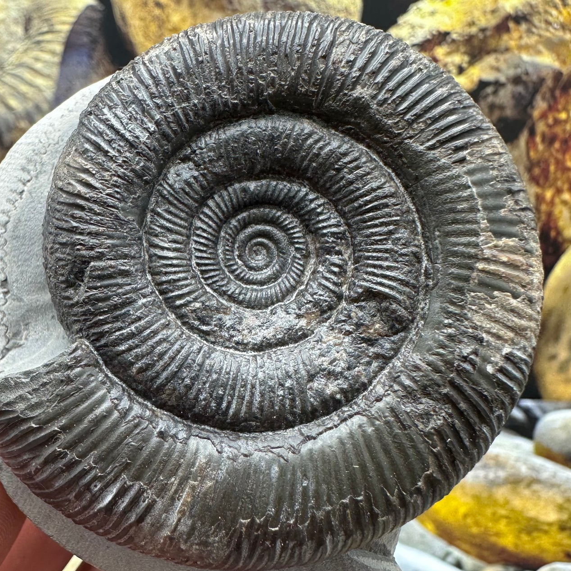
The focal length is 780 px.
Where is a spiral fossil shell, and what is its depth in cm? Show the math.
Position in the image: (269, 297)
Opposite edges: (113, 538), (426, 59)
Apparent span = sqrt((426 - 113)**2 + (538 - 59)**2) = 572 px
Real span ~ 7.9 cm
Distance = focal length * real span / apparent span = 780 * 7.9 / 572 = 10.8 cm
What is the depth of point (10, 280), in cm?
12.6
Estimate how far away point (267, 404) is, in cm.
10.6
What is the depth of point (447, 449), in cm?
10.6
